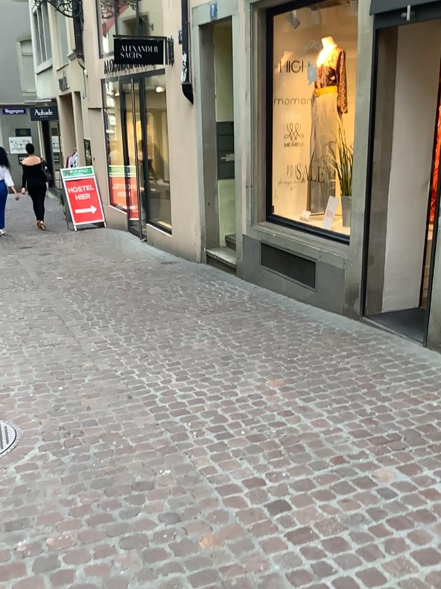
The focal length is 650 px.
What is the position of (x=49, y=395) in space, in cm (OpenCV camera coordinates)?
(-107, 63, 401)

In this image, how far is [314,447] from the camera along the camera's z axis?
316 cm

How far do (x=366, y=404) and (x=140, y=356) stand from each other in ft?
5.76

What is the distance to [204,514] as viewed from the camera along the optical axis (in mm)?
2622

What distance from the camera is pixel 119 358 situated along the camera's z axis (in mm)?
4628

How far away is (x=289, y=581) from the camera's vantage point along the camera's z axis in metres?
2.19

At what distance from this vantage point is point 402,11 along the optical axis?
4.32m

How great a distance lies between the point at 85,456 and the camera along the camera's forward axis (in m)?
3.17

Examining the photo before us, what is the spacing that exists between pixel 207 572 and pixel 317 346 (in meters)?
2.60

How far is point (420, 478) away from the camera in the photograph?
2806 mm

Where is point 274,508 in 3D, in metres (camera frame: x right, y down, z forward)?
(0.22, 0.88, 2.65)

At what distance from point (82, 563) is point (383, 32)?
3993mm

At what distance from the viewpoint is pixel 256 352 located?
15.2ft

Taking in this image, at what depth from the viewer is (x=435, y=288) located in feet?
14.3

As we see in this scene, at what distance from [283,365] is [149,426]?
1.19 meters

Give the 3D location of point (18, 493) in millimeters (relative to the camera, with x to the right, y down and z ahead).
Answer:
(-890, 875, 2822)
